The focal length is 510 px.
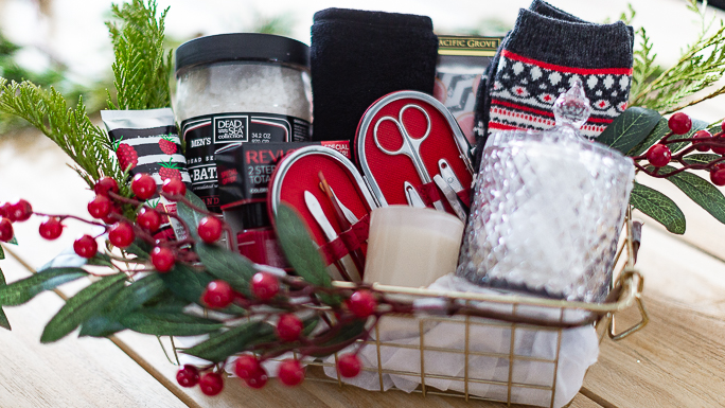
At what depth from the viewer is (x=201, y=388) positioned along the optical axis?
329 millimetres

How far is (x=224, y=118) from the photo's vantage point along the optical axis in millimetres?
509

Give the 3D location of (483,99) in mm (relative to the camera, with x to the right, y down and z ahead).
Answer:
(133, -115, 560)

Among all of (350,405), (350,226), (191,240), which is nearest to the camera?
(191,240)

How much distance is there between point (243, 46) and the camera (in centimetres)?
51

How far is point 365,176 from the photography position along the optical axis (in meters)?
0.50

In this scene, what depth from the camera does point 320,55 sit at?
21.7 inches

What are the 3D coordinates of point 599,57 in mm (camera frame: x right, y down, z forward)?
(241, -148, 518)

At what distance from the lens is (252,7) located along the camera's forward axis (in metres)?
0.91

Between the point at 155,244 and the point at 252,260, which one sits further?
the point at 252,260

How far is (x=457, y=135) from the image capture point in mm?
538

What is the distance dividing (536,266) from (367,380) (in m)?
0.16

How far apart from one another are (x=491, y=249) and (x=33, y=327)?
16.2 inches

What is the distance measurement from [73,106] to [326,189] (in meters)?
0.52

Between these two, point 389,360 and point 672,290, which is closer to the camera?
point 389,360

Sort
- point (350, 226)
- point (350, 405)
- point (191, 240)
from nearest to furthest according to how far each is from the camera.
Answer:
point (191, 240), point (350, 405), point (350, 226)

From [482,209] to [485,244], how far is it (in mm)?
33

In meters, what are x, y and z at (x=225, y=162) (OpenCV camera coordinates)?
(-0.13, -0.04, 0.47)

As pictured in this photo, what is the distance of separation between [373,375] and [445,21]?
74 cm

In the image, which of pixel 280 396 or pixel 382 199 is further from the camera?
pixel 382 199

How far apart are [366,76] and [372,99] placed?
0.08ft

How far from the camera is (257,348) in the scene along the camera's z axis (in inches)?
12.5

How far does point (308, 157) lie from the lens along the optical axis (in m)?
0.47
